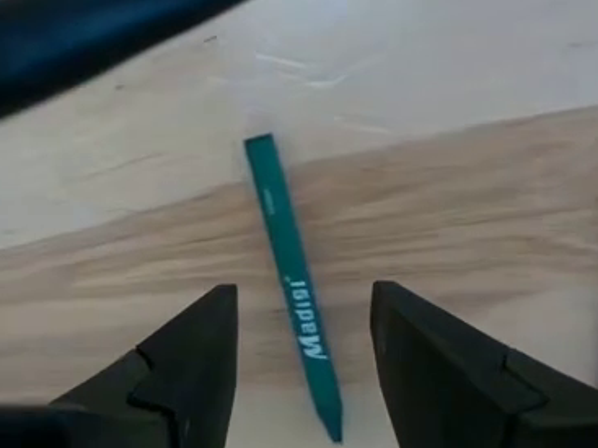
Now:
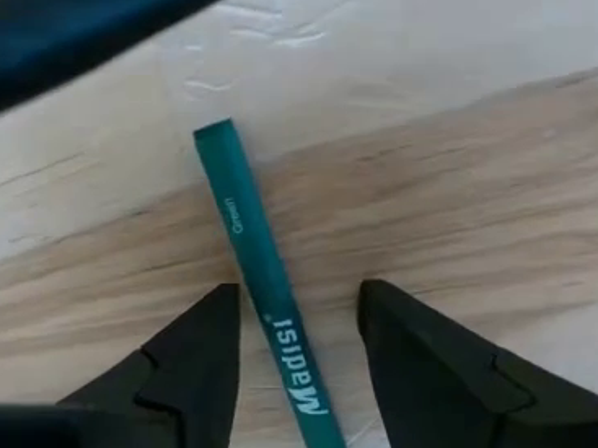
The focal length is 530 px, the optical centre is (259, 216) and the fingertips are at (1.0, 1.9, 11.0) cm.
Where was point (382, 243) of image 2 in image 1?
[377, 233]
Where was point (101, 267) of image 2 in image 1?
[172, 235]
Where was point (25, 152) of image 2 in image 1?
[125, 147]
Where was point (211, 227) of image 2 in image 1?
[253, 211]
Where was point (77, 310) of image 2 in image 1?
[150, 265]
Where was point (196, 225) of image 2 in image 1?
[243, 209]
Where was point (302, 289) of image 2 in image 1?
[314, 263]
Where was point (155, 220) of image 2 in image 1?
[214, 203]
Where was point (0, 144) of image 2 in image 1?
[108, 140]
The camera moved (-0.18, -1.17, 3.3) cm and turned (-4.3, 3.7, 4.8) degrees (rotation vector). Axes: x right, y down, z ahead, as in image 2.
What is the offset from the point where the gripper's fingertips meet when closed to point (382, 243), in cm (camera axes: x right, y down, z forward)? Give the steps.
Match in image 1: (377, 233)
Lens distortion: small
With the camera's turn undone = (377, 233) rotated by (4.3, -3.7, -4.8) degrees = (341, 185)
Parallax in y = 185 - 243 = -58 px
Pixels from centre = 185 - 216 = -31 px
Depth = (focal length * move down - pixels from centre * move ahead) / parallax = (530 * (-1.17) - (-31) * 3.3) / (-58) = (-620.1 - (-102.3)) / (-58) = -517.8 / (-58) = 8.9 cm
Right of the camera = (x - centre x) * depth / focal length = (382 - 259) * 8.9 / 530 = 2.1 cm
Down from the camera = (y - centre y) * depth / focal length = (243 - 216) * 8.9 / 530 = 0.5 cm
From the fingertips = (right, down, depth) - fingertips = (2.1, 0.5, 8.9) - (1.0, 1.9, 11.0) = (1.1, -1.4, -2.1) cm
Between the fingers? no
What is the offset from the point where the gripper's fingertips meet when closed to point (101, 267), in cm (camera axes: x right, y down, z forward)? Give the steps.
Match in image 1: (172, 235)
Lens distortion: small
With the camera's turn undone = (172, 235) rotated by (4.3, -3.7, -4.8) degrees = (137, 204)
Parallax in y = 204 - 267 = -63 px
Pixels from centre = 204 - 216 = -12 px
Depth = (focal length * move down - pixels from centre * move ahead) / parallax = (530 * (-1.17) - (-12) * 3.3) / (-63) = (-620.1 - (-39.6)) / (-63) = -580.5 / (-63) = 9.2 cm
Right of the camera = (x - centre x) * depth / focal length = (101 - 259) * 9.2 / 530 = -2.7 cm
Down from the camera = (y - centre y) * depth / focal length = (267 - 216) * 9.2 / 530 = 0.9 cm
From the fingertips = (right, down, depth) - fingertips = (-2.7, 0.9, 9.2) - (1.0, 1.9, 11.0) = (-3.7, -1.0, -1.8) cm
Between the fingers? maybe
